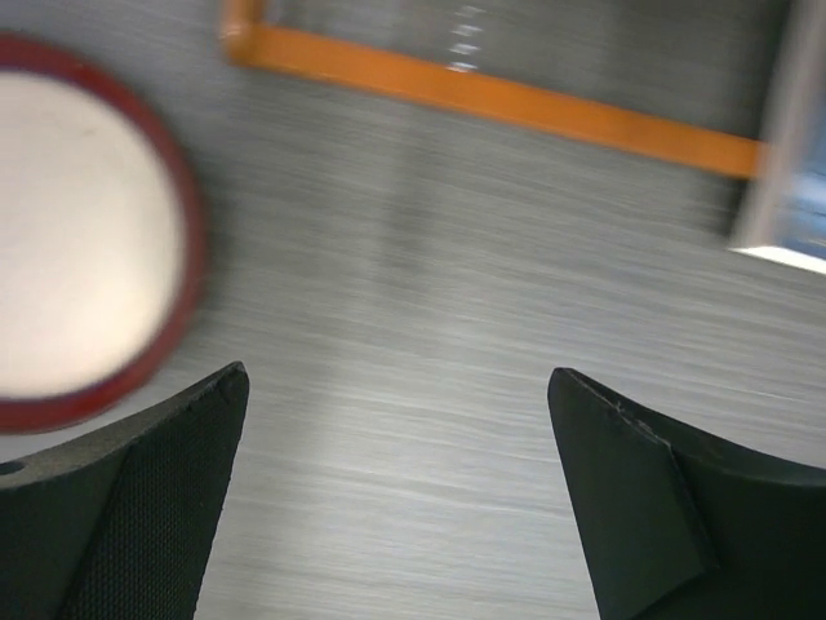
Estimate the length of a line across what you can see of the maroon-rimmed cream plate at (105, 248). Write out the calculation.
True size ≈ 18.0 cm
Edges: (102, 71), (102, 410)
Apparent size = 410 - 71 = 339 px
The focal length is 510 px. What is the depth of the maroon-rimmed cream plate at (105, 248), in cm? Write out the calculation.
Distance = focal length × true size / apparent size = 510 × 18.0 / 339 = 27.1 cm
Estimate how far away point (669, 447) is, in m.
0.087
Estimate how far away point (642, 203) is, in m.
0.312
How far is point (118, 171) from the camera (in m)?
0.271
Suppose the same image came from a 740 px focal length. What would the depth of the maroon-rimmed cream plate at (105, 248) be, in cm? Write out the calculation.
Distance = focal length × true size / apparent size = 740 × 18.0 / 339 = 39.3 cm
